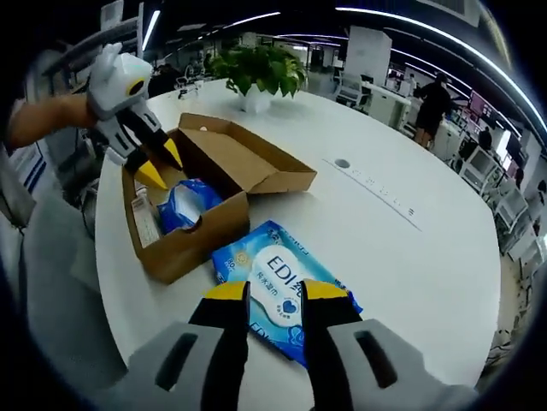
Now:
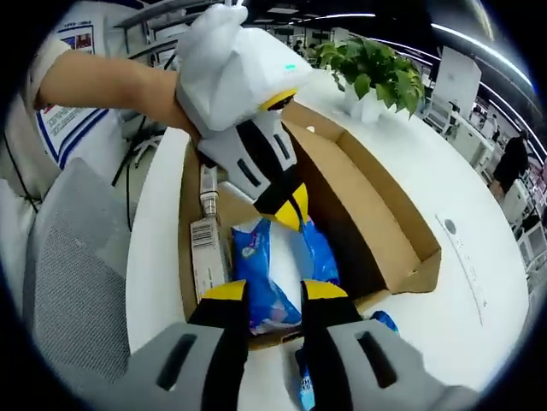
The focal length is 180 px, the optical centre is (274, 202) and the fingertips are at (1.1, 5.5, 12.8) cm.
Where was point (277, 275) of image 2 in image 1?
[181, 209]
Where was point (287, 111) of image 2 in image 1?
[184, 122]
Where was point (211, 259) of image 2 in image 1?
[145, 214]
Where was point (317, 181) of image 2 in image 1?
[201, 155]
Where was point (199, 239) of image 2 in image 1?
[137, 206]
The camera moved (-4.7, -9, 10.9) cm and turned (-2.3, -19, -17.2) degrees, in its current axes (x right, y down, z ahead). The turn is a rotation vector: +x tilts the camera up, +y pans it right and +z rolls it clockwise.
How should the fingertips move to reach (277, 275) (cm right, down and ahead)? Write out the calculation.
In image 1: (181, 209)
Lens distortion: small
Corrected for the turn = (181, 209) rotated by (2.3, 19, 17.2) degrees = (250, 185)
Parallax in y = 185 - 275 = -90 px
Pixels from centre = 185 - 202 = -17 px
Depth = (focal length * move down - pixels from centre * move ahead) / parallax = (180 * (-9) - (-17) * 10.9) / (-90) = (-1620 - (-185.3)) / (-90) = -1434.7 / (-90) = 15.9 cm
Right of the camera ~ 0.3 cm
Down from the camera ~ 6.9 cm
From the fingertips = (right, down, depth) - fingertips = (0.3, 6.9, 15.9) - (1.1, 5.5, 12.8) = (-0.8, 1.4, 3.1) cm
Between the fingers? no
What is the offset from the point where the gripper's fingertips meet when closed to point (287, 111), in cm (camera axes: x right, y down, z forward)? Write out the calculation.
In image 1: (184, 122)
Lens distortion: too large to triangulate
Depth by eye ~ 28.3 cm
Right of the camera ~ 2.3 cm
Down from the camera ~ -15.6 cm
From the fingertips = (right, down, depth) - fingertips = (2.3, -15.6, 28.3) - (1.1, 5.5, 12.8) = (1.2, -21.1, 15.5) cm
Between the fingers? no
